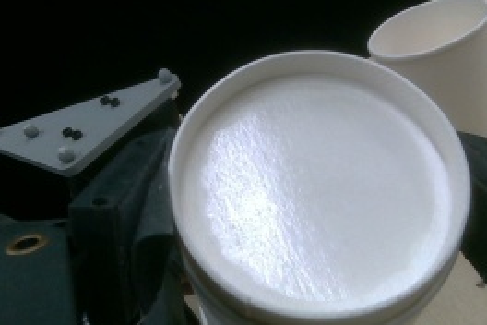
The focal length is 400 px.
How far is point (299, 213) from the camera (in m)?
0.079
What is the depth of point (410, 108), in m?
0.089
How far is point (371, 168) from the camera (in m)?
0.084
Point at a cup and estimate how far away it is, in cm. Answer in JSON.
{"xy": [318, 168], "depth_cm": 8.4}
